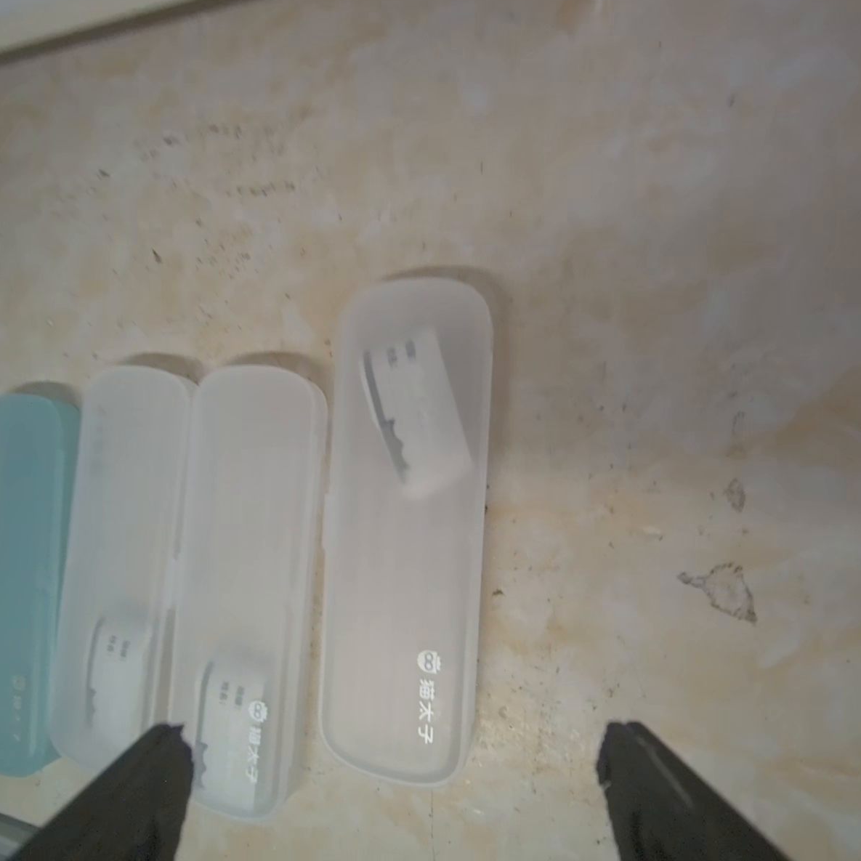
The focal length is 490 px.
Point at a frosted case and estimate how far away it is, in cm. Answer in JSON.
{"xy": [402, 532], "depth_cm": 24.0}
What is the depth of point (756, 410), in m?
0.197
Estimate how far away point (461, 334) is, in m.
0.234
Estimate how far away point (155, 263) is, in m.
0.294
